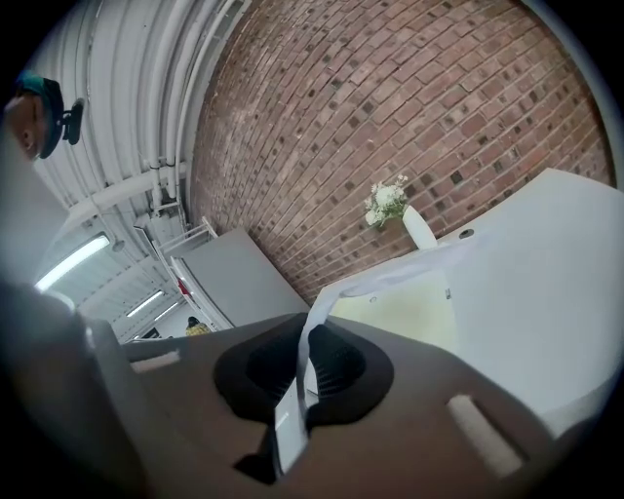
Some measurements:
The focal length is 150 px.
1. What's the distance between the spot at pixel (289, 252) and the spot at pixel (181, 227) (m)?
Approximately 2.134m
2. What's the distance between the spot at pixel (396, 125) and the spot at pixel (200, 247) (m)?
Approximately 1.216m
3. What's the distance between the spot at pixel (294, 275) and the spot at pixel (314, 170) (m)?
Approximately 0.789m
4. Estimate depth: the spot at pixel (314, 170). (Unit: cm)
Approximately 67.0cm
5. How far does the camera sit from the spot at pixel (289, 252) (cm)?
Approximately 106.0cm
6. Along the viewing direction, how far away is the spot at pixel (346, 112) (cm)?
Approximately 47.3cm
